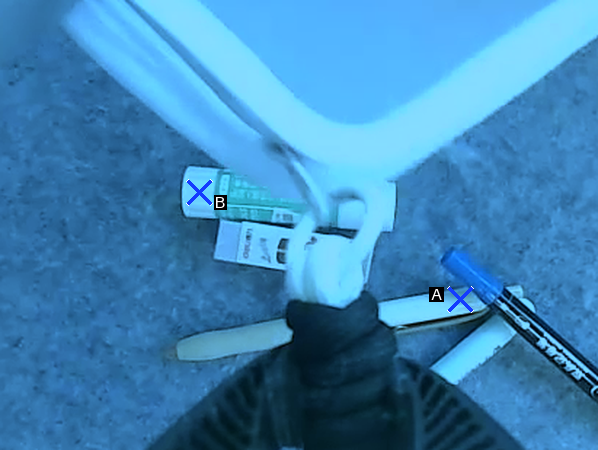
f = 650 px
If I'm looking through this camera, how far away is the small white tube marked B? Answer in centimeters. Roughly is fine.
26
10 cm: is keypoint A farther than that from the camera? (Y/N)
Y
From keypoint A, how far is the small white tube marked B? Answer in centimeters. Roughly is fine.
11
